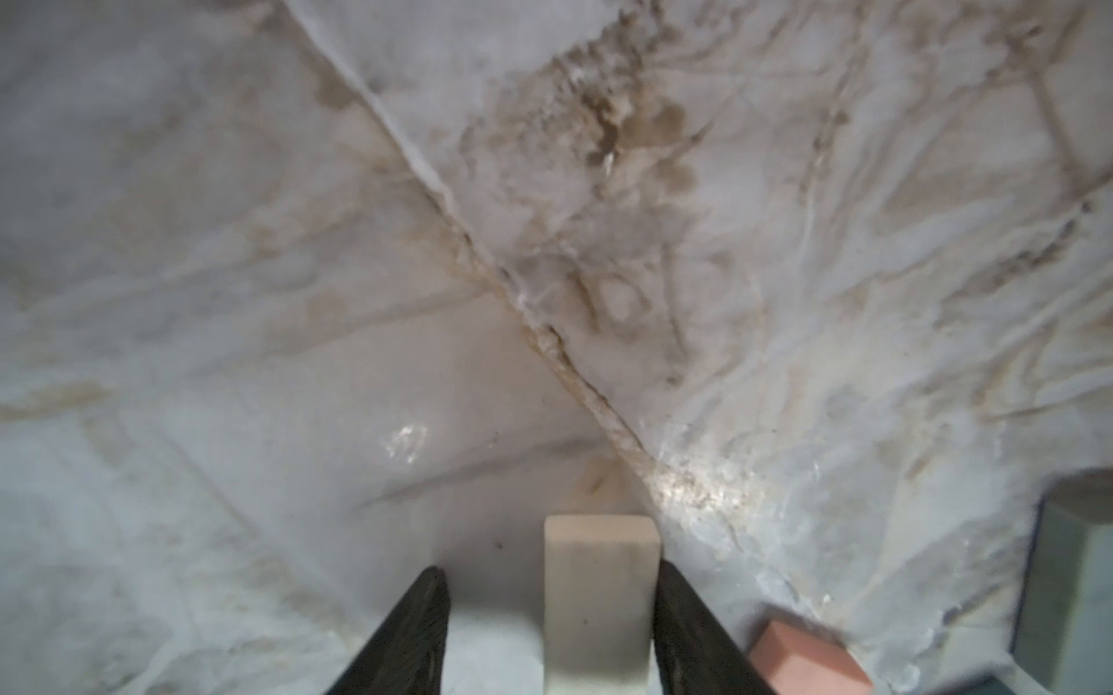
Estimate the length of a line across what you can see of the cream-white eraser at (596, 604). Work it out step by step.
Real span ≈ 2.4 cm
Endpoints: (545, 604), (653, 605)
Span in pixels = √((653 - 545)² + (605 - 604)²) = 108 px
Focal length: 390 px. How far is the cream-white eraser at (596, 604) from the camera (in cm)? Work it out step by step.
Depth = focal length × real span / span in pixels = 390 × 2.4 / 108 = 8.7 cm
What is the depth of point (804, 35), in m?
0.07
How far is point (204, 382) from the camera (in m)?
0.08
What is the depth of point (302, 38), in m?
0.07
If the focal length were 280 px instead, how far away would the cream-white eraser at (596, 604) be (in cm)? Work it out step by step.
Depth = focal length × real span / span in pixels = 280 × 2.4 / 108 = 6.2 cm
